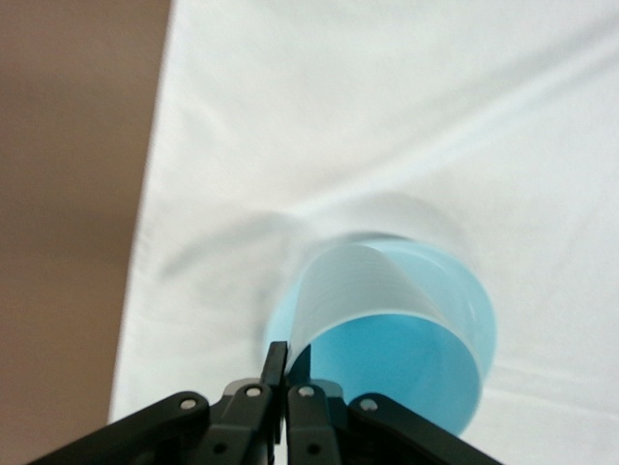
Looking at this photo, what's the depth of the spot at pixel (438, 449)? About 91 millimeters from the camera.
Depth-wise, how much farther is the spot at pixel (182, 263) than the spot at pixel (227, 401)? It's 167 millimeters farther away.
Estimate the true distance between the spot at pixel (32, 125) and the spot at pixel (438, 449). Best guess: 305 millimeters.
